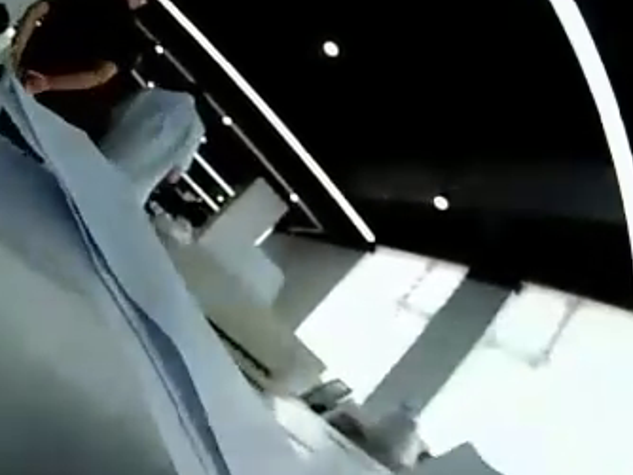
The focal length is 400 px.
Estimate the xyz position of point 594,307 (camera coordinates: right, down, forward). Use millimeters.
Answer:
(2179, 445, 2552)

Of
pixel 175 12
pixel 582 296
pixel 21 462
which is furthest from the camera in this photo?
pixel 175 12

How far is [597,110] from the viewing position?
58.30 inches

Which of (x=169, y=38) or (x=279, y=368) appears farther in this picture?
(x=169, y=38)

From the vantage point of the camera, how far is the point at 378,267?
4810mm

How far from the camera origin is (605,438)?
1782 millimetres

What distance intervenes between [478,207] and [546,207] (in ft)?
2.360

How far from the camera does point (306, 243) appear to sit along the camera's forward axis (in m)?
6.508

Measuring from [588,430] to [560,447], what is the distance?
0.737 feet

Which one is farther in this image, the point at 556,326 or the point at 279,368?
the point at 556,326

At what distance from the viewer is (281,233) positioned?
290.54 inches

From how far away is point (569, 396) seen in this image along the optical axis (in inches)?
86.02

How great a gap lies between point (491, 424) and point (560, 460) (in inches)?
24.15

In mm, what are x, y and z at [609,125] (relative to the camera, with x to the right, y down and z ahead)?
(1365, -596, 1469)

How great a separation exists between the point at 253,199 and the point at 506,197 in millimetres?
3834

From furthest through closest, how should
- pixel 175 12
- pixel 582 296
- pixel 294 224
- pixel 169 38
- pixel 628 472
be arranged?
1. pixel 294 224
2. pixel 169 38
3. pixel 175 12
4. pixel 582 296
5. pixel 628 472

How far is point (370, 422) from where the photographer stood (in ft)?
8.821

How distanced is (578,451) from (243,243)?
236.2 centimetres

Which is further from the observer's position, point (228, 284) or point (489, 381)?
point (489, 381)

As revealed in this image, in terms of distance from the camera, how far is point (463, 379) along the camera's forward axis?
2.869 meters

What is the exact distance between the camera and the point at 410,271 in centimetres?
437.4

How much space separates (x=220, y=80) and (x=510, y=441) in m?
4.961

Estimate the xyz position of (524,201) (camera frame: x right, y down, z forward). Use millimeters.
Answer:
(1633, -340, 2871)
